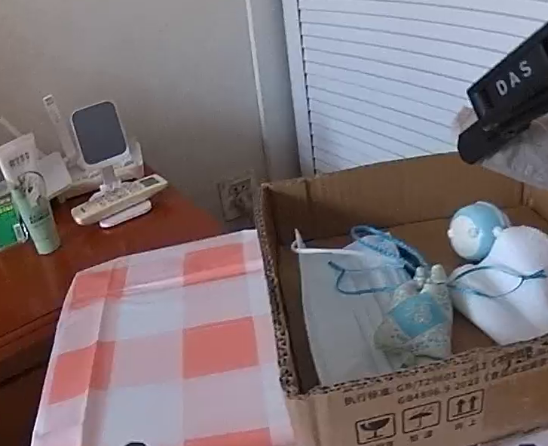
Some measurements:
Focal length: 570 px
nearer the camera, the surface at (538, 440) or the surface at (465, 211) - the surface at (538, 440)
camera range to the surface at (428, 69) - 768mm
dist the surface at (343, 242) to the surface at (465, 211) - 115mm
